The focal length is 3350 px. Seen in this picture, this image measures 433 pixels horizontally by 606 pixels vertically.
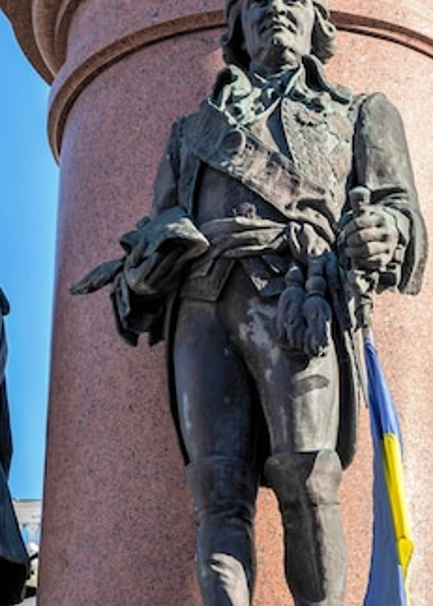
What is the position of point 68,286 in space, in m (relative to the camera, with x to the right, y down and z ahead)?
(-0.52, -0.06, 11.68)

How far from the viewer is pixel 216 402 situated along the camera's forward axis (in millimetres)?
10343

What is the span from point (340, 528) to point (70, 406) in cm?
156

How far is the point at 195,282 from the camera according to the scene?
10470mm

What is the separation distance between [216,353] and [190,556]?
2.50 feet

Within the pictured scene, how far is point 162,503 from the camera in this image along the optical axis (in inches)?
430

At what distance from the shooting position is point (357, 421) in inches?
410

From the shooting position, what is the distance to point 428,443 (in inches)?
439

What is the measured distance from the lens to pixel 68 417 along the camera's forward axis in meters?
11.4

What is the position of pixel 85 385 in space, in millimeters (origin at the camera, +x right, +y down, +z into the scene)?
(-445, 280, 11371)

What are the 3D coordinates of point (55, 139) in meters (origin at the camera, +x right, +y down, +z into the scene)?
(-0.59, -0.60, 12.34)

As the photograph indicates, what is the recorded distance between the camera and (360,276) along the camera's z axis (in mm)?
10176

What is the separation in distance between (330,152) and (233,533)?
1267 mm

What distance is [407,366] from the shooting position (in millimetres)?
11189

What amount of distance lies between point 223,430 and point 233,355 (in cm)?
25

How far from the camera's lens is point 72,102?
472 inches

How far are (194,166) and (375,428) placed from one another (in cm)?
102

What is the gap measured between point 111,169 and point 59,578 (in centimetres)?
146
